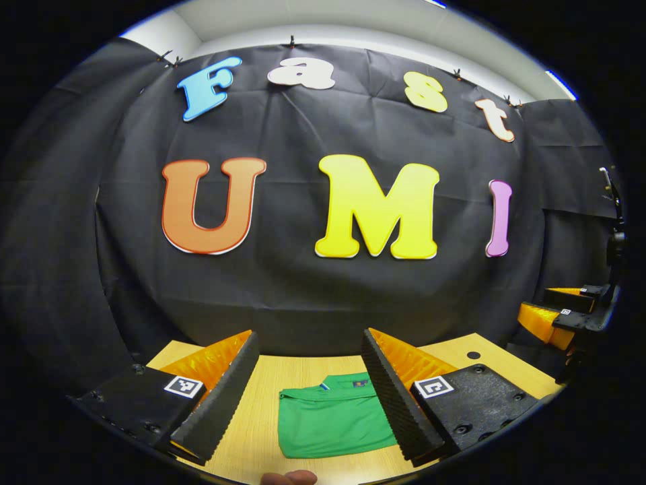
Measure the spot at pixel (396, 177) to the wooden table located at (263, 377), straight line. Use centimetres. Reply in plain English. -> Straight-line distance, the spot at pixel (396, 177) to the wooden table located at (263, 377): 68.4 centimetres.
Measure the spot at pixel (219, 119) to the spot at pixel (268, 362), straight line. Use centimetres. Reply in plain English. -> Straight-line distance, the spot at pixel (219, 119) to the spot at pixel (268, 362): 81.7 centimetres.
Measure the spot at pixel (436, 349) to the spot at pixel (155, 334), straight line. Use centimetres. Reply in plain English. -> Straight-line distance, the spot at pixel (436, 349) to the spot at pixel (155, 334): 91.8 centimetres.
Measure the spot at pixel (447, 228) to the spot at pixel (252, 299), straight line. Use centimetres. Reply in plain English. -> Straight-line distance, the spot at pixel (447, 228) to the spot at pixel (252, 299): 58.2 centimetres.
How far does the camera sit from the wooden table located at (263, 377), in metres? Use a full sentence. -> The wooden table located at (263, 377) sits 0.421 metres from the camera.
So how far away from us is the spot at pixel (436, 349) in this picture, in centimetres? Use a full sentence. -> Relative to the camera, the spot at pixel (436, 349) sits at a depth of 55.9 centimetres.
